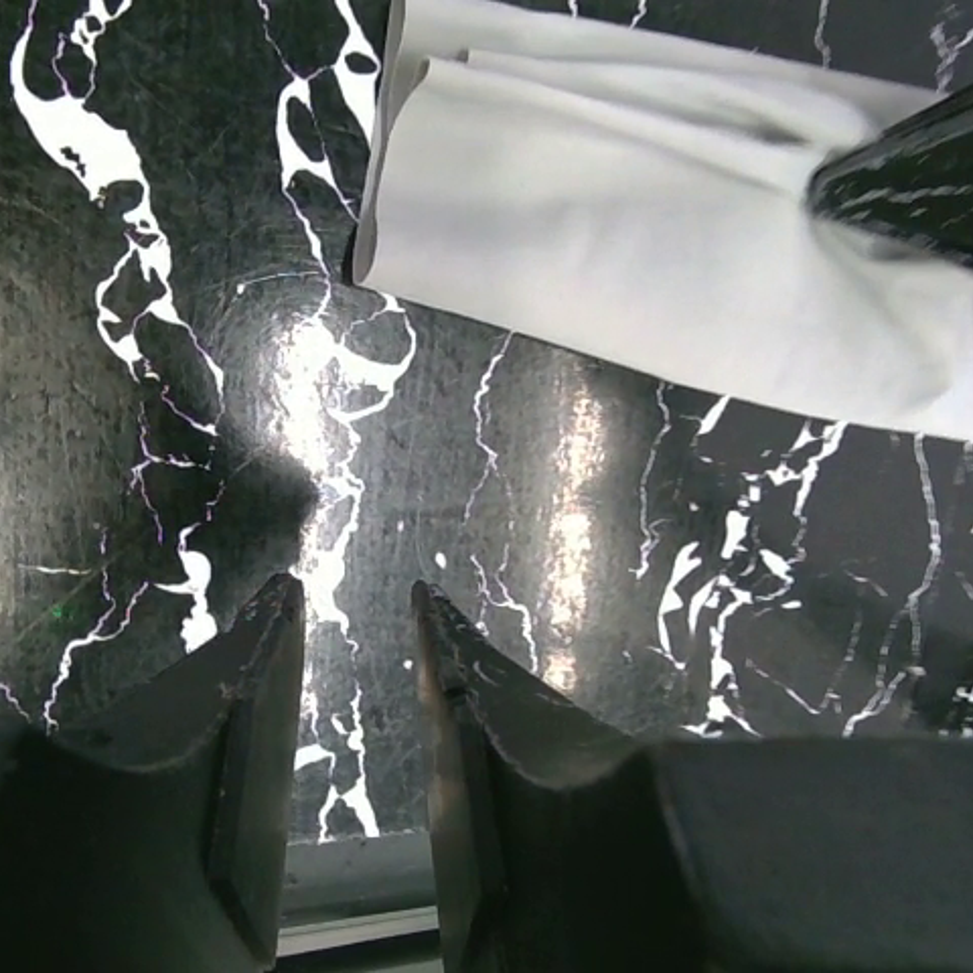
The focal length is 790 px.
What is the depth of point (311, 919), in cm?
23.8
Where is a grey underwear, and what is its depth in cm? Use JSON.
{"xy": [633, 223], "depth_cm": 20.4}
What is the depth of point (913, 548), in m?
0.26
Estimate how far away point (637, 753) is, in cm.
4.0
